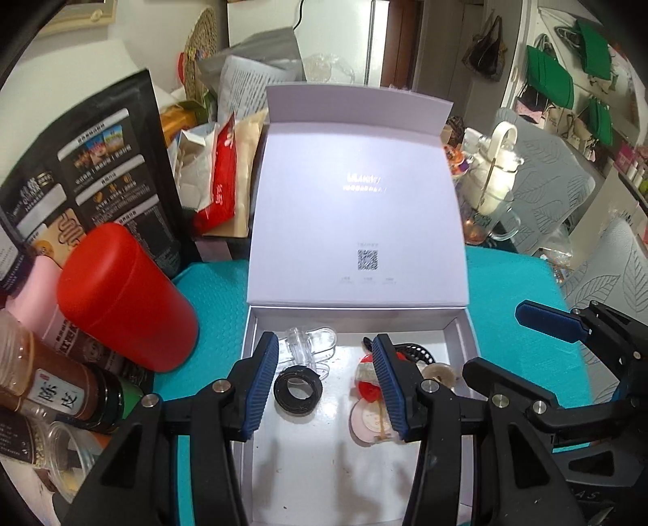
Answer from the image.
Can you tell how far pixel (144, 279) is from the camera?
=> 0.171 m or so.
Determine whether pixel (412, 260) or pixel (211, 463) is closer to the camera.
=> It looks like pixel (211, 463) is nearer.
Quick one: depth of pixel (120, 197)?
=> Approximately 0.181 m.
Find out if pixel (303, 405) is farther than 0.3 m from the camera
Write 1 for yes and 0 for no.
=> 0
